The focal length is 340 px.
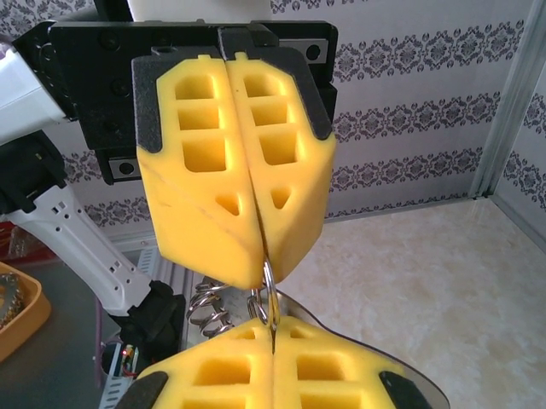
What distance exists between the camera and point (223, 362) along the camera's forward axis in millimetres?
71

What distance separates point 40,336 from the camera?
2.053ft

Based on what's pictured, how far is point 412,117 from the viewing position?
726mm

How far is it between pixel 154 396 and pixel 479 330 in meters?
0.64

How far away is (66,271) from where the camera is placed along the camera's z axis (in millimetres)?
754

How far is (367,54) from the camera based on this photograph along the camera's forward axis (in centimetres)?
63.2

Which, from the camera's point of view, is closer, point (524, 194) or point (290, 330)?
point (290, 330)

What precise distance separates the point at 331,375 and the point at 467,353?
1.874 ft

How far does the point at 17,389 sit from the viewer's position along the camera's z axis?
0.55 m

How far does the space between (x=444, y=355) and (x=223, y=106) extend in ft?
1.91

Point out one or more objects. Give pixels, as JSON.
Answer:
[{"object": "keyring", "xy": [268, 290]}]

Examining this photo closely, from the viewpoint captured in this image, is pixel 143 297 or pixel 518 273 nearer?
pixel 143 297

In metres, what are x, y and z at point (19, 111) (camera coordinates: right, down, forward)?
(-0.201, -0.077, 0.263)

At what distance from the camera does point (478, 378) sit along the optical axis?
1.619 ft

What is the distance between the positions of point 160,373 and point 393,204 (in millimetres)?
878

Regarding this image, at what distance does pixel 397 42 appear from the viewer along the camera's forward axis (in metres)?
0.62

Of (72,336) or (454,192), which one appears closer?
(72,336)

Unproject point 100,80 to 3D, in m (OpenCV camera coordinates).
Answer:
(-0.059, -0.044, 0.114)
